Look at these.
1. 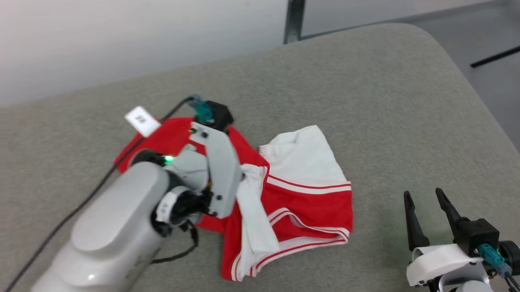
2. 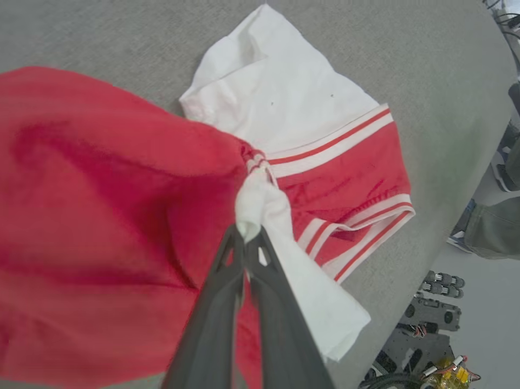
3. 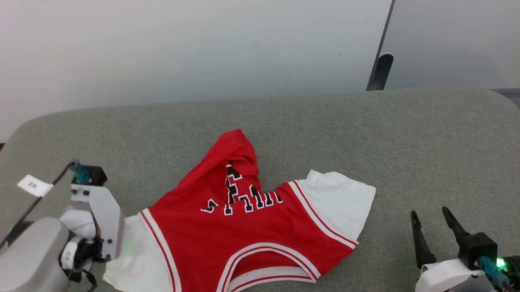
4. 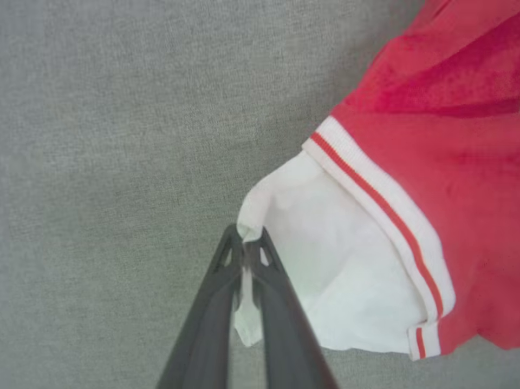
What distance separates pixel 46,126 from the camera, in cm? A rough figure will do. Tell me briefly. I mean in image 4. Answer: 15 cm.
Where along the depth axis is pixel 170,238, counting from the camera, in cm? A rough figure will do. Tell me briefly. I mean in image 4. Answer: Approximately 15 cm.
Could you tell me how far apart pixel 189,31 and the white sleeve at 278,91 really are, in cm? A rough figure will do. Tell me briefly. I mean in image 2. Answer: Approximately 8 cm.
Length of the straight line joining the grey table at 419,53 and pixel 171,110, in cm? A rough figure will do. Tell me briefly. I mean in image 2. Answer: It comes to 26 cm.
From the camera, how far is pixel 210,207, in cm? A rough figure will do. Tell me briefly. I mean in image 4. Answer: 15 cm.
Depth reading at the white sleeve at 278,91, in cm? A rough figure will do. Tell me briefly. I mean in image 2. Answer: I'd say 20 cm.
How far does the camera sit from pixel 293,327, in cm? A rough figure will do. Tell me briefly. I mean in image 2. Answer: Looks like 6 cm.
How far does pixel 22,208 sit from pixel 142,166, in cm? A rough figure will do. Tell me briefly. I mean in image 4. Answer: Around 8 cm.
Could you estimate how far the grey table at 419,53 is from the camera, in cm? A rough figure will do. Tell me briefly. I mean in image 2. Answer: 27 cm, roughly.
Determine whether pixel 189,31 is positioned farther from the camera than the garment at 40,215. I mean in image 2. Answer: yes
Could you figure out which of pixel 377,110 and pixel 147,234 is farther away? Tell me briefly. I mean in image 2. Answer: The more distant is pixel 377,110.
